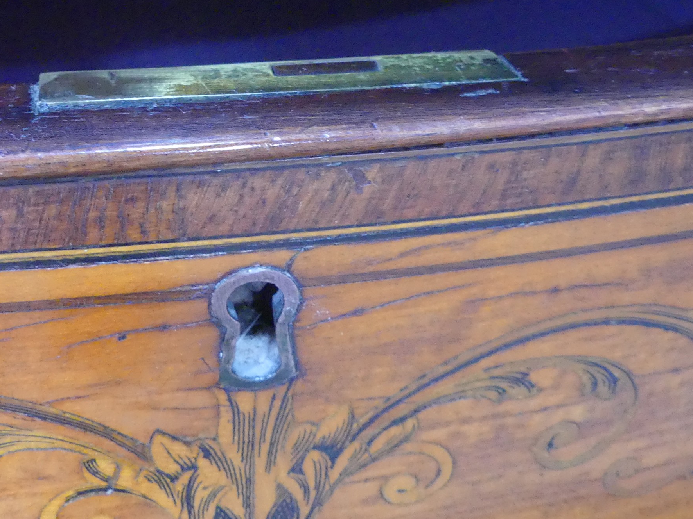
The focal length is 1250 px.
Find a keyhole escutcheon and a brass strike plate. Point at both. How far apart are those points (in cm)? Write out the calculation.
Keyhole escutcheon: pixel (256, 327), depth ≈ 18.2 cm
Brass strike plate: pixel (267, 78), depth ≈ 17.4 cm
Offset across the image ≈ 3.6 cm
Depth offset = 18.2 − 17.4 = 0.8 cm
Total distance = √(offset across the image² + depth offset²) = √(3.6² + 0.8²) = 3.7 cm
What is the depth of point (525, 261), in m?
0.18
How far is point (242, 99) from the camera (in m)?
0.17
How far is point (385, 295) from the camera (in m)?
0.18
